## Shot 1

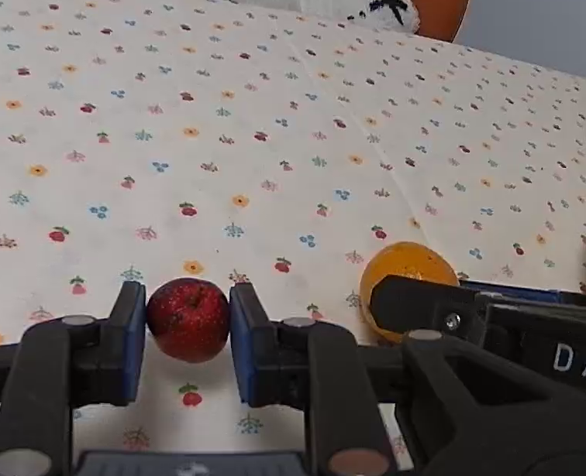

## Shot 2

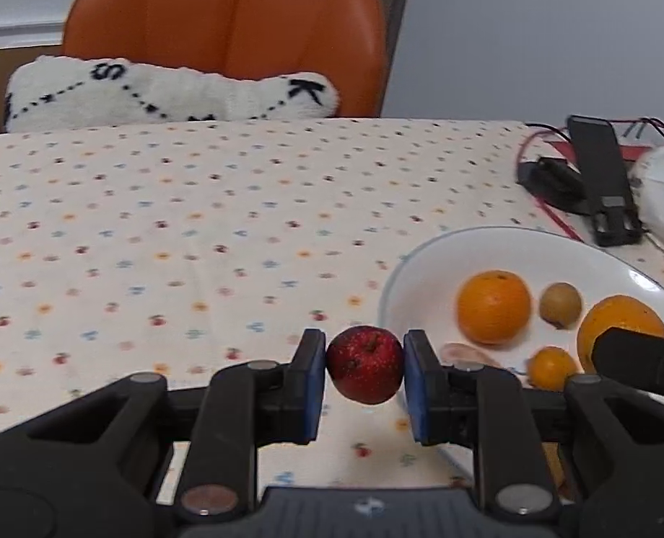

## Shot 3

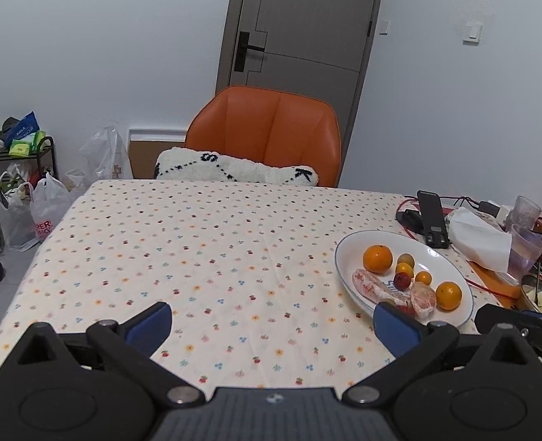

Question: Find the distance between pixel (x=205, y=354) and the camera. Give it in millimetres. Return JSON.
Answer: {"answer_mm": 269}

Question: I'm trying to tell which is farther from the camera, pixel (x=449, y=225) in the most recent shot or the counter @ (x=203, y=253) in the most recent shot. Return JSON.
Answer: {"answer": "pixel (x=449, y=225) in the most recent shot"}

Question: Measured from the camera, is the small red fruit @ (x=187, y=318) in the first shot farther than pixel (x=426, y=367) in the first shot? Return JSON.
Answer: {"answer": true}

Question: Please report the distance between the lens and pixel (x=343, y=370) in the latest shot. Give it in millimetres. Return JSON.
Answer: {"answer_mm": 274}

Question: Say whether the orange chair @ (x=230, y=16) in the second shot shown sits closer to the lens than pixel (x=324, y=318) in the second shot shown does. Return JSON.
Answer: {"answer": false}

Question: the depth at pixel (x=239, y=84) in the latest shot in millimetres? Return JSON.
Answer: {"answer_mm": 1611}

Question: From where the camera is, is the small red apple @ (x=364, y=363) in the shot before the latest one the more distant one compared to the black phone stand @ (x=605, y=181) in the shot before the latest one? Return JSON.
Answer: {"answer": false}

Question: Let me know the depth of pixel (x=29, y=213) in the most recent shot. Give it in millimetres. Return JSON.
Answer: {"answer_mm": 1224}

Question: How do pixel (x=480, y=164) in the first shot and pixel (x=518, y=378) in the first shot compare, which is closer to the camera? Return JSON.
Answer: {"answer": "pixel (x=518, y=378) in the first shot"}

